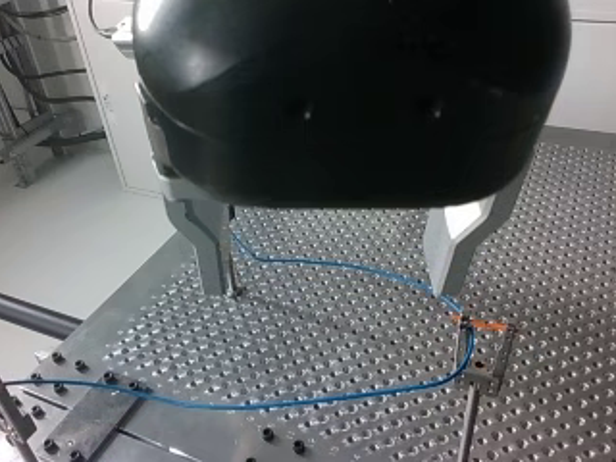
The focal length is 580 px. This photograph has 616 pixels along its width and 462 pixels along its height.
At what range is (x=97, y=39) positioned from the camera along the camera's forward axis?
180.8cm

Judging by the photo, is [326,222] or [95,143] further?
[95,143]

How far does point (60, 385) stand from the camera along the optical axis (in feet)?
1.831

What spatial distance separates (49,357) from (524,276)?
1.696 feet

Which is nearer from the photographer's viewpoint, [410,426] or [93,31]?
[410,426]

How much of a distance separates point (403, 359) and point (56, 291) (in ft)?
4.756

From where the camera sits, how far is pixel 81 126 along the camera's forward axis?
93.53 inches

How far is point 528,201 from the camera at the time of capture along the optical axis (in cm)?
77.7

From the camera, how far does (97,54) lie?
1.844 m

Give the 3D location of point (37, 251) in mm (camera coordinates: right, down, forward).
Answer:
(-894, 67, 1905)

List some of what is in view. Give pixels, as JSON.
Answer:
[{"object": "blue cable", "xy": [333, 264]}, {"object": "post", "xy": [482, 337]}]

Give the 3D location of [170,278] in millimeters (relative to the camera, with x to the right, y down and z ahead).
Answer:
(-164, 56, 688)

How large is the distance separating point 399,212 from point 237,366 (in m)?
0.316

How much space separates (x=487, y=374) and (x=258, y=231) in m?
0.415

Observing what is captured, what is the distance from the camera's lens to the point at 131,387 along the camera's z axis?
0.551 m

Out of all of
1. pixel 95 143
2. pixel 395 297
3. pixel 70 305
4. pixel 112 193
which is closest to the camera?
pixel 395 297

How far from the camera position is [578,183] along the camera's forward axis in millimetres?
802

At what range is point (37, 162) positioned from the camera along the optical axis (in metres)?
2.368
